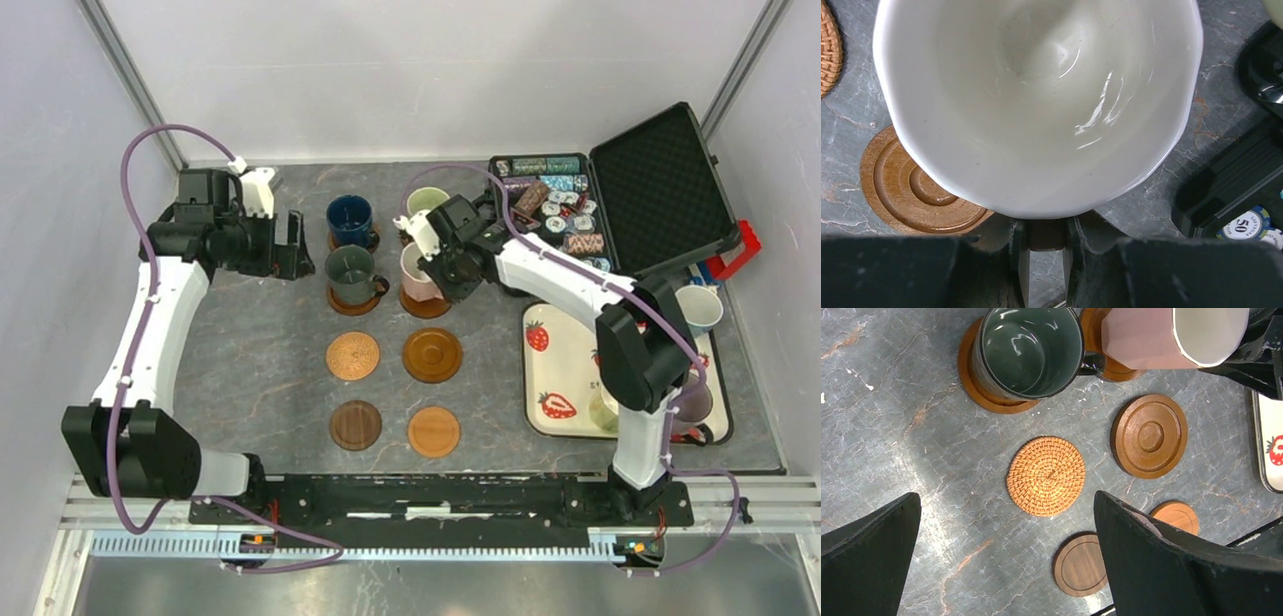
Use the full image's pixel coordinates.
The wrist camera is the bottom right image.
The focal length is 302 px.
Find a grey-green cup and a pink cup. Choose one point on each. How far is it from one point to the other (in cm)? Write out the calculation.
Grey-green cup: pixel (1029, 344), depth ~ 32.5 cm
Pink cup: pixel (1155, 330), depth ~ 24.8 cm
Offset in the image plane ~ 10.0 cm
Depth offset = 32.5 - 24.8 = 7.7 cm
Total distance = sqrt(offset in the image plane**2 + depth offset**2) = sqrt(10.0**2 + 7.7**2) = 12.6 cm
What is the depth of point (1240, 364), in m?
0.263
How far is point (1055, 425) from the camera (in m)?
0.363
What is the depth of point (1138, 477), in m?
0.387
